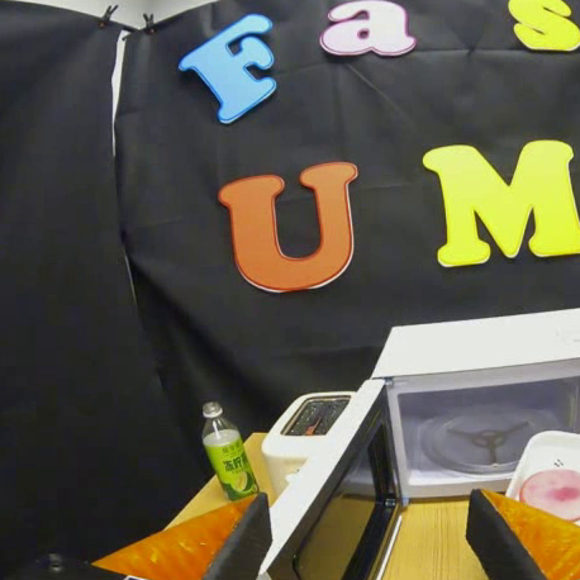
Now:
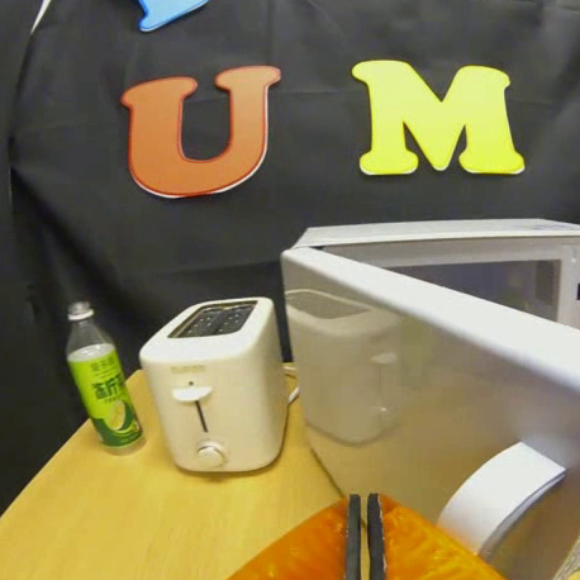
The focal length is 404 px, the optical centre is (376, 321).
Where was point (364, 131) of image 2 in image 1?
[439, 223]
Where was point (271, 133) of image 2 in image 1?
[356, 230]
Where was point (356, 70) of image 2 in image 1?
[426, 159]
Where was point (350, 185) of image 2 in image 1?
[431, 276]
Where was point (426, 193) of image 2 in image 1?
[501, 280]
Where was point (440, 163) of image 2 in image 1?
[511, 251]
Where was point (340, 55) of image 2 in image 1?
[409, 142]
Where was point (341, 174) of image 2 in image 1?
[422, 266]
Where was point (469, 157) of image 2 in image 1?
[538, 241]
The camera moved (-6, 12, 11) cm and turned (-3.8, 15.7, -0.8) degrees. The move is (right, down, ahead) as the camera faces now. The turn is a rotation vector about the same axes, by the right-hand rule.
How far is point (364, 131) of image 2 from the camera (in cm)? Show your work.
Same point in image 1: (439, 223)
Lens distortion: too large to triangulate
Depth ≈ 67.3 cm
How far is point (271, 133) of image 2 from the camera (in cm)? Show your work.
Same point in image 1: (356, 230)
Lens distortion: too large to triangulate
Depth ≈ 63.4 cm
